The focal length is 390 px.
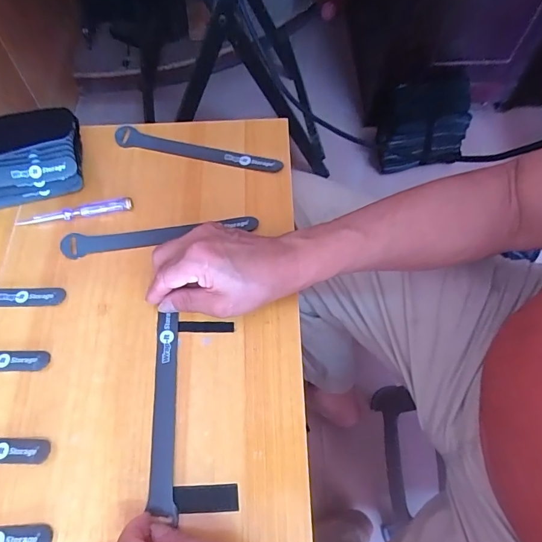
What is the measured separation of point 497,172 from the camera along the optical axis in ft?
1.27

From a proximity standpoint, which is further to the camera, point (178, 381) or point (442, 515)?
point (442, 515)

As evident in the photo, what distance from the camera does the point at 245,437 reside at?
310 mm

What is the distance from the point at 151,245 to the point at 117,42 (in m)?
1.11

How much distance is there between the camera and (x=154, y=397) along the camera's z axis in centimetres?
32.6

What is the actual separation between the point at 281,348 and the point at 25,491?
0.24m

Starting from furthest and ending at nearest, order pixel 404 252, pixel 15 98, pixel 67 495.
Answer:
pixel 15 98, pixel 404 252, pixel 67 495

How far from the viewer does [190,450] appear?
1.001 feet

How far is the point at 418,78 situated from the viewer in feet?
3.67

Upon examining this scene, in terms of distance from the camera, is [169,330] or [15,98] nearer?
[169,330]

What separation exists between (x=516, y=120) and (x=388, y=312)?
115.4 cm

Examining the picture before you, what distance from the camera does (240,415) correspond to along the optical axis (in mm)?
318

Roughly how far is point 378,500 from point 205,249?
26.38 inches

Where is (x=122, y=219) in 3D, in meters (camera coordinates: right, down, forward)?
(-0.160, -0.053, 0.416)

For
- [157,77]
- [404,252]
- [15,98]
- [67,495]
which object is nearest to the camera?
[67,495]

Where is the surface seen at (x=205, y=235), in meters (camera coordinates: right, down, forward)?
(-0.054, -0.027, 0.321)

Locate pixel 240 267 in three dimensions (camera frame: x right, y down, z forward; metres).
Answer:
(-0.026, -0.001, 0.318)

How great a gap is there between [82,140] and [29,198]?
0.308ft

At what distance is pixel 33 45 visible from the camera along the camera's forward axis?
103.6 centimetres

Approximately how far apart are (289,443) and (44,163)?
0.36m

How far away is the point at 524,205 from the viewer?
37.2 cm

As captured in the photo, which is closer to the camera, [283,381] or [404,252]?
[283,381]

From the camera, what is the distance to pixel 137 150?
18.24 inches
